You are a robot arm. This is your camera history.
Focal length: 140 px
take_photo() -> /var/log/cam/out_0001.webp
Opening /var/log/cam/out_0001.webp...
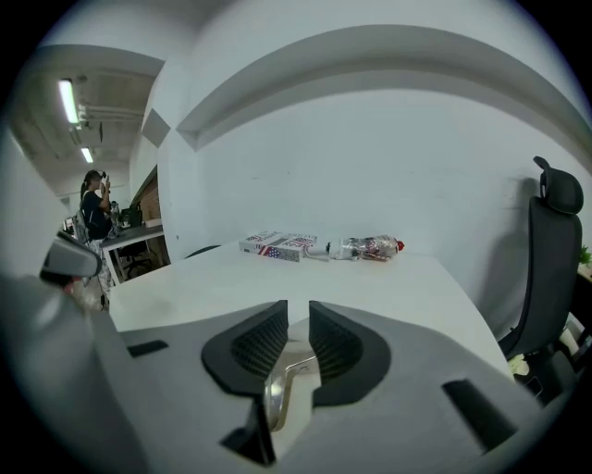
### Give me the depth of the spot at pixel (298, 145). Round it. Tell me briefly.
Roughly 48 centimeters.

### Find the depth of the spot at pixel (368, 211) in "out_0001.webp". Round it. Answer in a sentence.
It's roughly 43 centimeters from the lens.

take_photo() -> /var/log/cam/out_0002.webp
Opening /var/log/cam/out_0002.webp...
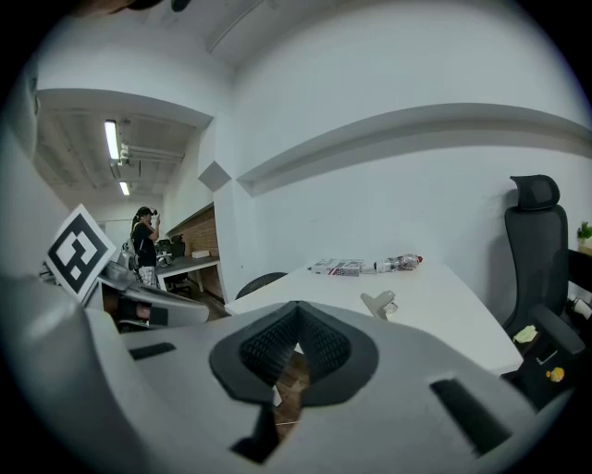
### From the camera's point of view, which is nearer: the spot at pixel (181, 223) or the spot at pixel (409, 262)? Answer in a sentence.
That's the spot at pixel (409, 262).

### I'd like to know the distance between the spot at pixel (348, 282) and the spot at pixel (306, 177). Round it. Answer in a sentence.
I'd say 69 centimeters.

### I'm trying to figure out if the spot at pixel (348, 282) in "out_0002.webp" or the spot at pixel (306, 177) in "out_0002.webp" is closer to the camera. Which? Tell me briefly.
Closer: the spot at pixel (348, 282) in "out_0002.webp"

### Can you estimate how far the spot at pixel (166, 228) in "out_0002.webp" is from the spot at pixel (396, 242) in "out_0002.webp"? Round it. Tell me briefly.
620 centimeters

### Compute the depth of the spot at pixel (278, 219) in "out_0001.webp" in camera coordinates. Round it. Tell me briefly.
60 centimeters.

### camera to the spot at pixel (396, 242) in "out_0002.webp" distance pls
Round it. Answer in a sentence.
The camera is 63 centimeters from the spot at pixel (396, 242) in "out_0002.webp".

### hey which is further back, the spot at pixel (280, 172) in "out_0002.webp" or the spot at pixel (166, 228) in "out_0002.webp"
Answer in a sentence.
My answer is the spot at pixel (166, 228) in "out_0002.webp".

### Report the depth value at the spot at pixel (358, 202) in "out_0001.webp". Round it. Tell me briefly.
Close to 44 centimeters.

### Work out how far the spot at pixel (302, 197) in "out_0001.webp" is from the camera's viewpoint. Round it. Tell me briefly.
53 centimeters, roughly.

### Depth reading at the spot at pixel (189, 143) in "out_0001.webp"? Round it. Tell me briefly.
73 centimeters or so.

